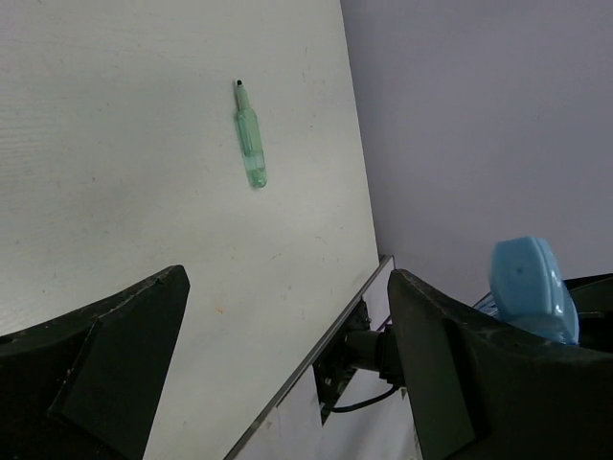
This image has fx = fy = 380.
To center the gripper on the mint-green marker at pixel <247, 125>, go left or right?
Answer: Left
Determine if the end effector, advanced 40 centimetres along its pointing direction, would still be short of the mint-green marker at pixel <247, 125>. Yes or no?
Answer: No
